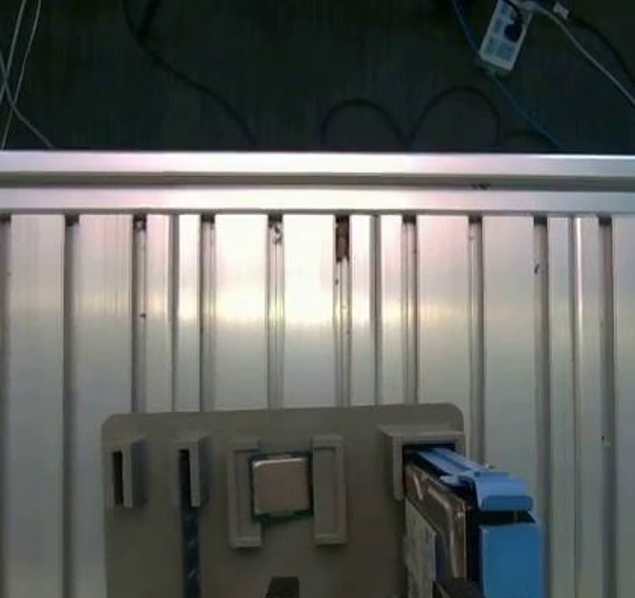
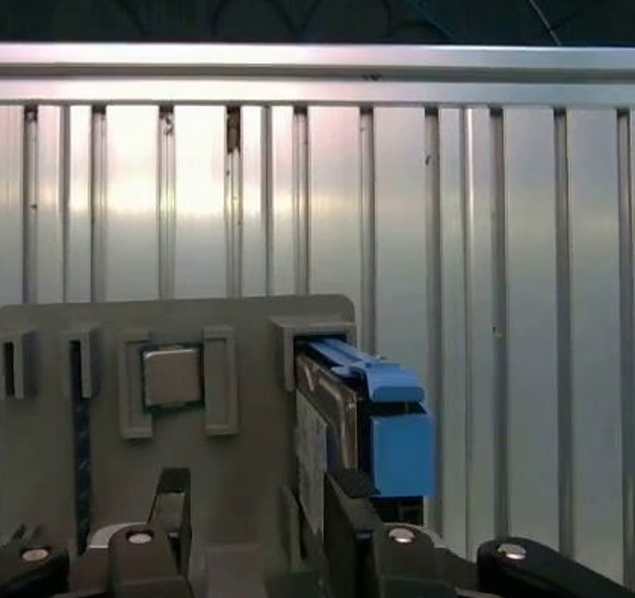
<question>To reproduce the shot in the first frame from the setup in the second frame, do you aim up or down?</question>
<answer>up</answer>
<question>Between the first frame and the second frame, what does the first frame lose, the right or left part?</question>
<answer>right</answer>
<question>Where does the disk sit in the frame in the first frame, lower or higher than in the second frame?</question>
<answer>lower</answer>
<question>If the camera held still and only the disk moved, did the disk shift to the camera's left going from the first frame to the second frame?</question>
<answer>yes</answer>
